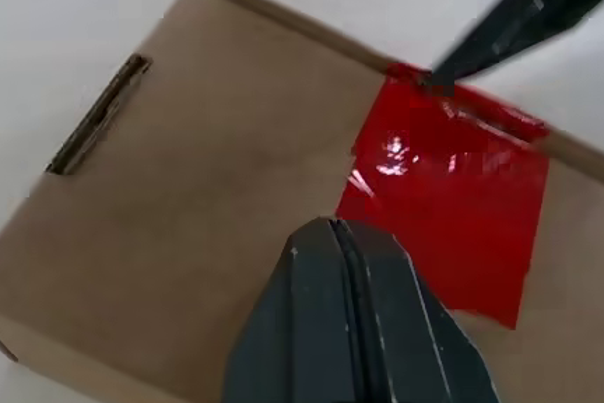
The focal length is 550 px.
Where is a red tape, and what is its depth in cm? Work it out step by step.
Position in the image: (453, 191)
Endpoints: (355, 157), (537, 229)
Span in the image = √((537 − 355)² + (229 − 157)²) = 196 px
Real span ≈ 4.6 cm
Distance = focal length × real span / span in the image = 550 × 4.6 / 196 = 12.9 cm
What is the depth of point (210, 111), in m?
0.12
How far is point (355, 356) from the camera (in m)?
0.06
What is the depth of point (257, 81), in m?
0.13
